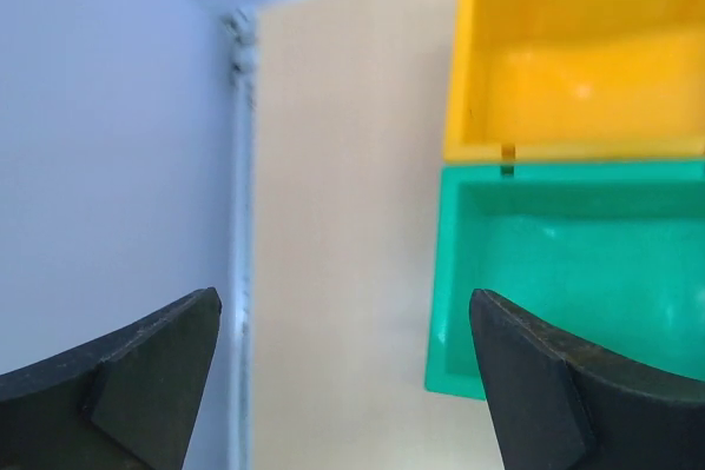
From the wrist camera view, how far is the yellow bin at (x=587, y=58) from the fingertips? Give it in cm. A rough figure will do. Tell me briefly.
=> 27 cm.
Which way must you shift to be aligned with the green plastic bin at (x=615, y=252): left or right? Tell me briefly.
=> Right.
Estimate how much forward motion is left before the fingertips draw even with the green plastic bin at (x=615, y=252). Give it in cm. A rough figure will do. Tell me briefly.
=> It's 10 cm.
